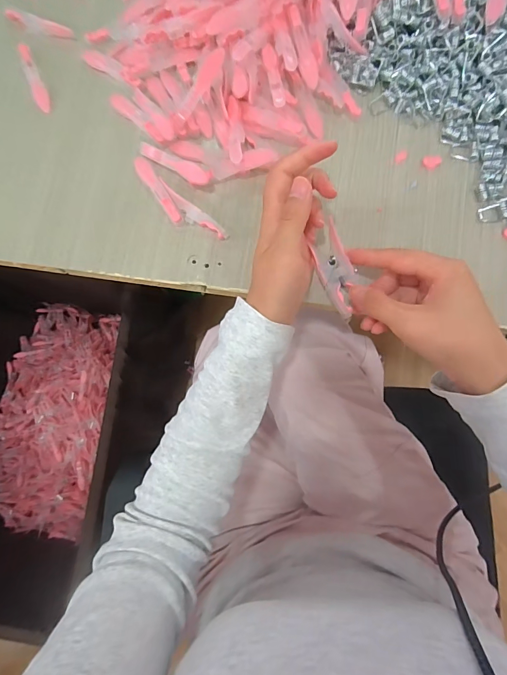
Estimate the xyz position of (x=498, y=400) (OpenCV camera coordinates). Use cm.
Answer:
(14.6, 3.7, 21.7)

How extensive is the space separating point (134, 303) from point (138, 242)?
36.2 centimetres

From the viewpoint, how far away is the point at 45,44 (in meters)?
0.357

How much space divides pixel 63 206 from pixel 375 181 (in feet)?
0.917

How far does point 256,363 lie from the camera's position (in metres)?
0.263

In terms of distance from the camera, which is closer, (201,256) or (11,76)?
(201,256)

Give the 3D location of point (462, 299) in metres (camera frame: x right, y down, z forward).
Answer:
(0.132, -0.024, 0.230)

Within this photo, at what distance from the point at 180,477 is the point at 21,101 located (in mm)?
380

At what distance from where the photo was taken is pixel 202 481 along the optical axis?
271 millimetres

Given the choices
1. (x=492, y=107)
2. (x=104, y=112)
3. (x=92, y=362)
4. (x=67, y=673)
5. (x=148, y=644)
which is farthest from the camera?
(x=92, y=362)

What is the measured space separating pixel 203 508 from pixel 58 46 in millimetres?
448

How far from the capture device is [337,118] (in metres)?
0.326

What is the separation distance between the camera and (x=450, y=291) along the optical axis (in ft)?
0.757

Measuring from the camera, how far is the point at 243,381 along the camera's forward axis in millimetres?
266

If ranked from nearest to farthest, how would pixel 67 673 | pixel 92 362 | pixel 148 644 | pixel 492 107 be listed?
pixel 67 673 < pixel 148 644 < pixel 492 107 < pixel 92 362

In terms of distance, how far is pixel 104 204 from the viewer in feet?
1.079

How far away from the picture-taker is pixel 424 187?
31.3 cm

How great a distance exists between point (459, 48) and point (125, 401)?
0.643 metres

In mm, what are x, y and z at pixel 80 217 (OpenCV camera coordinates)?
(-156, -108, 328)

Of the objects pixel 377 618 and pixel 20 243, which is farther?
pixel 20 243

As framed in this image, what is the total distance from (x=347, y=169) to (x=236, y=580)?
0.416 meters

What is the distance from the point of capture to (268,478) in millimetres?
474

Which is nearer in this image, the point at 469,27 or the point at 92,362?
the point at 469,27
